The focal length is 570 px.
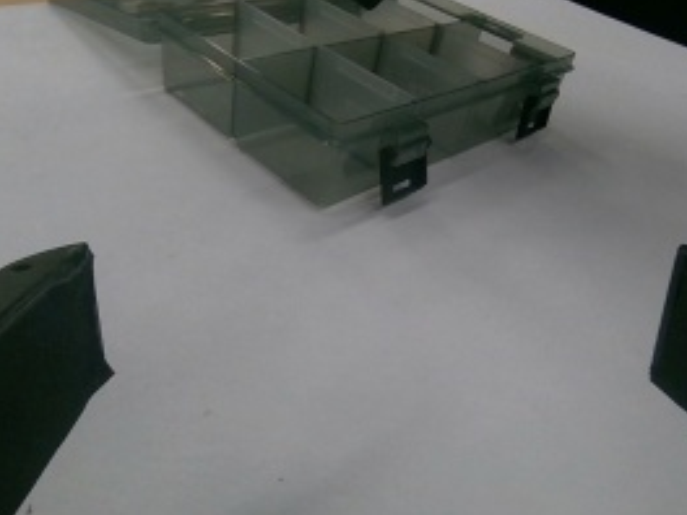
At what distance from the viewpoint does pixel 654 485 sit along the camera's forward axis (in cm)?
17.2

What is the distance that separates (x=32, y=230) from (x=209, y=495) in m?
0.121

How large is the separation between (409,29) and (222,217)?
163 mm

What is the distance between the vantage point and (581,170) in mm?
317

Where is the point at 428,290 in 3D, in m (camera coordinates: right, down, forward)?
(0.032, 0.012, 0.218)

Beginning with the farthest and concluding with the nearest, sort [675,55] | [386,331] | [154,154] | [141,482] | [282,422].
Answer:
[675,55]
[154,154]
[386,331]
[282,422]
[141,482]

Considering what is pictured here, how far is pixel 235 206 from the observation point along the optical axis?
0.234 meters

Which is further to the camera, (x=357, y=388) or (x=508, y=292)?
(x=508, y=292)

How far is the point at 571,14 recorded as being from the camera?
557 millimetres

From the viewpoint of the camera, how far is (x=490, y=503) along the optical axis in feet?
0.516

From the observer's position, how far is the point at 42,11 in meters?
0.342

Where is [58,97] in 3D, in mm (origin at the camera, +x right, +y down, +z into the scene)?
(-141, -79, 272)

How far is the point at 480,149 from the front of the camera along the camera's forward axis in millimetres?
311

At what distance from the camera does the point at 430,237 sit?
0.796 feet

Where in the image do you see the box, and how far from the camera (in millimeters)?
(352, 81), 261 millimeters

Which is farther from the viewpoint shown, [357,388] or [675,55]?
[675,55]

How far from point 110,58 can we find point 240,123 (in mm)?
113
